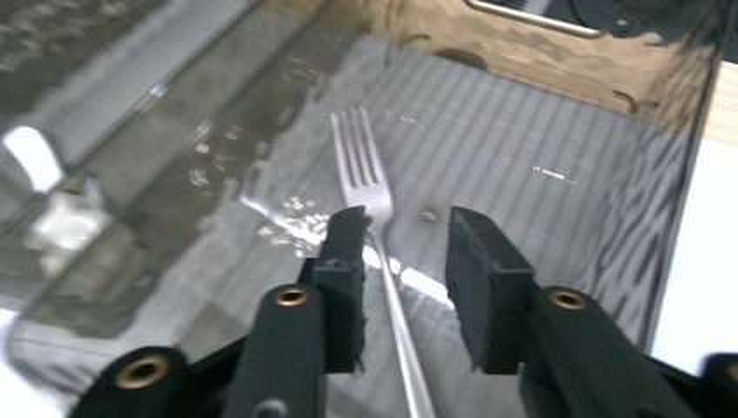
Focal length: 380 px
(1) How far apart are point (352, 110) and point (46, 152) in real space, point to point?
Solution: My estimate is 18.9 centimetres.
(2) For this image, is point (422, 309) less than 7 centimetres away from the camera? True or false?
Solution: false
(3) Estimate how far from the lens point (46, 152) is.
Solution: Point (46, 152) sits about 22.9 centimetres away.
(4) Find the distance between point (361, 114) and the camera.
Solution: Maybe 23.0 centimetres.
(5) Camera-to-point (202, 68) range?
Solution: Maybe 16.2 centimetres.
